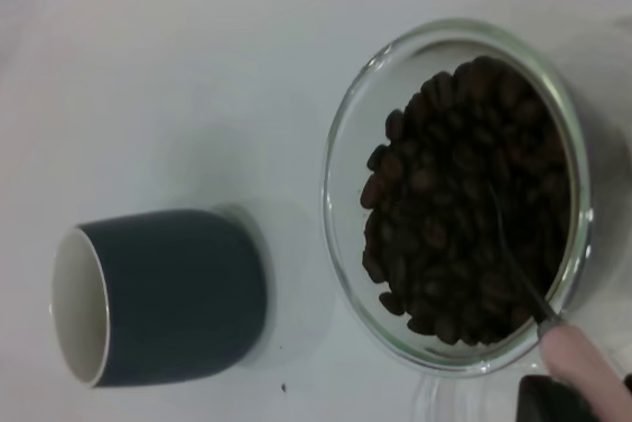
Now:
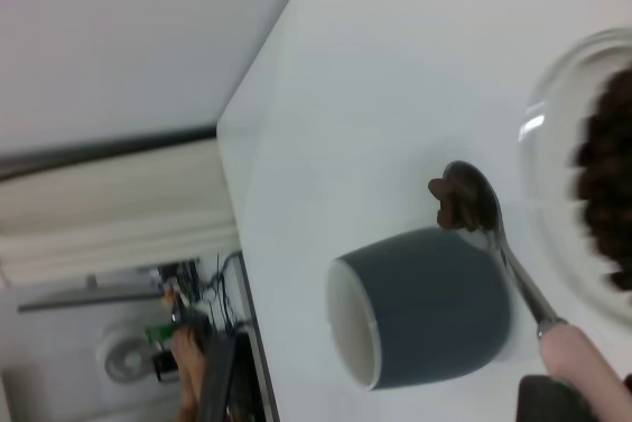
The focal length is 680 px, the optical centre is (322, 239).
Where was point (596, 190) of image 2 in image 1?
[391, 199]
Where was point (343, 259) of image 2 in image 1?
[83, 229]
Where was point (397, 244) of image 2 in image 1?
[153, 222]
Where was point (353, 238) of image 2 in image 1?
[102, 209]
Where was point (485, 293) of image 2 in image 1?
[242, 292]
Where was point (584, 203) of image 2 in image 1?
[375, 211]
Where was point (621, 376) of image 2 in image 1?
[364, 397]
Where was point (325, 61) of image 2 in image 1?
[102, 0]
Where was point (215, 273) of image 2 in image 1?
out of view
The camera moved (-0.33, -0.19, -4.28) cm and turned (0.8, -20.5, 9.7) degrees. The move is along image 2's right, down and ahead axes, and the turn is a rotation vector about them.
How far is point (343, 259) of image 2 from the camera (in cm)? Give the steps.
In image 1: (83, 229)
Lens distortion: small
With the camera's turn undone = (83, 229) rotated by (-0.8, 20.5, -9.7) degrees = (337, 257)
Parallax in x = 337 - 343 = -6 px, too small to triangulate
Depth by eye ~ 38.0 cm
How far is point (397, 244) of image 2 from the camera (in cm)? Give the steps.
In image 1: (153, 222)
Lens distortion: small
With the camera's turn undone = (153, 222) rotated by (-0.8, 20.5, -9.7) degrees = (399, 239)
Parallax in y = 239 - 244 = -5 px, too small to triangulate
Depth by eye ~ 38.4 cm
